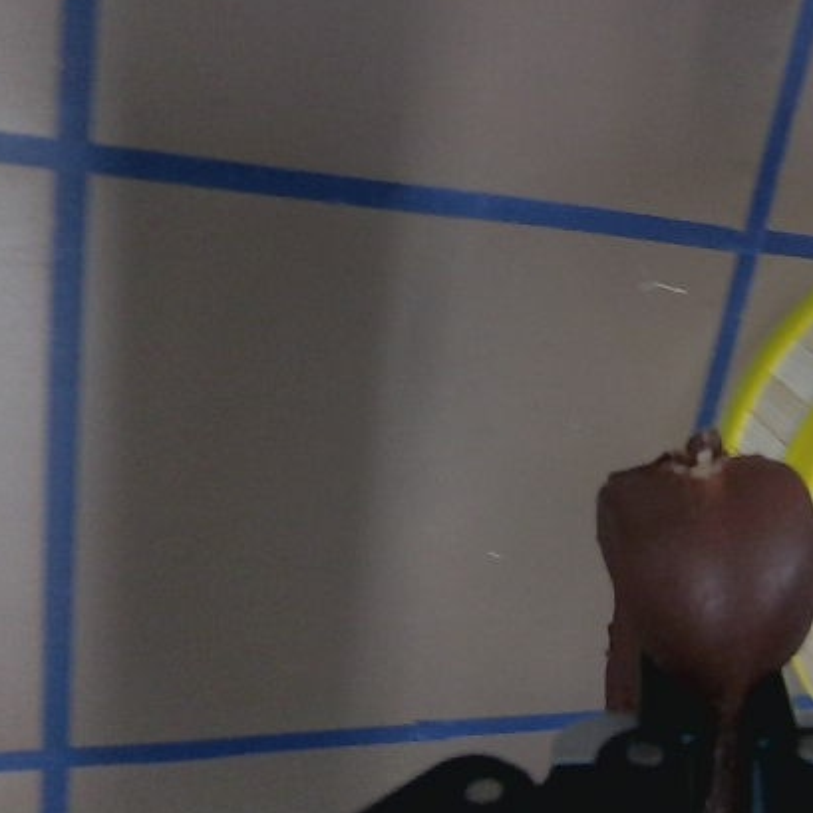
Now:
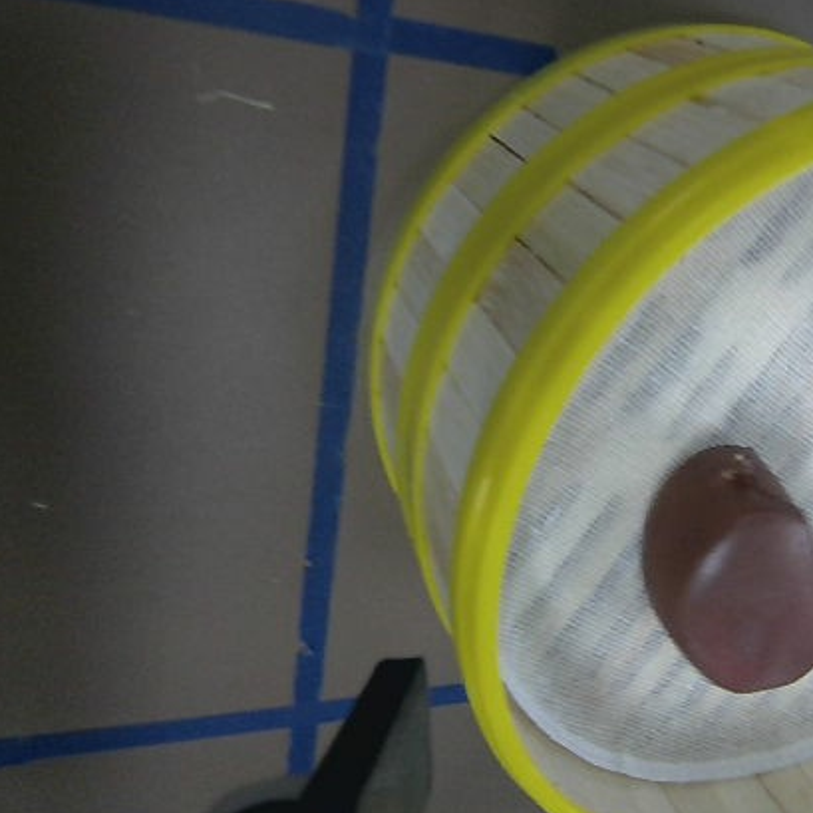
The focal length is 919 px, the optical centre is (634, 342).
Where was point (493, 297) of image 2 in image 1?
out of view
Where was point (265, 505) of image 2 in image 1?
hidden
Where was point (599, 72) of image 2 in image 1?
out of view
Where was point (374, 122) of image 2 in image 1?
[744, 297]
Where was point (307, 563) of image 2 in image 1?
hidden
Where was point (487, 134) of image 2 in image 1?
out of view
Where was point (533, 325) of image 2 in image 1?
out of view
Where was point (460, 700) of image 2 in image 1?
hidden
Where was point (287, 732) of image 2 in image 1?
hidden
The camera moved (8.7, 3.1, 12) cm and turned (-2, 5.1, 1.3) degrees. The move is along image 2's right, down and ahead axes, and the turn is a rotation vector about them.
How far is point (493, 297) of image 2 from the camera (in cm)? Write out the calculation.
Same point in image 1: out of view, so can't triangulate
Depth by eye ~ 21.1 cm
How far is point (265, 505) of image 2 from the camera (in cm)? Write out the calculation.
Same point in image 1: hidden, so can't triangulate
Depth by eye ~ 29.8 cm
